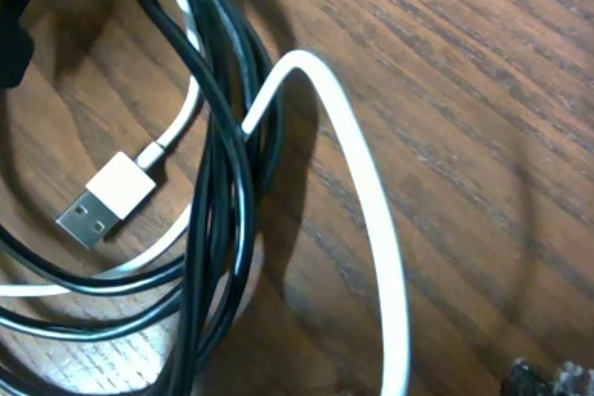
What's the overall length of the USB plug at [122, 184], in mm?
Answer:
27 millimeters
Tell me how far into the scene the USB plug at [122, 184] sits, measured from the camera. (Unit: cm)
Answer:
14 centimeters
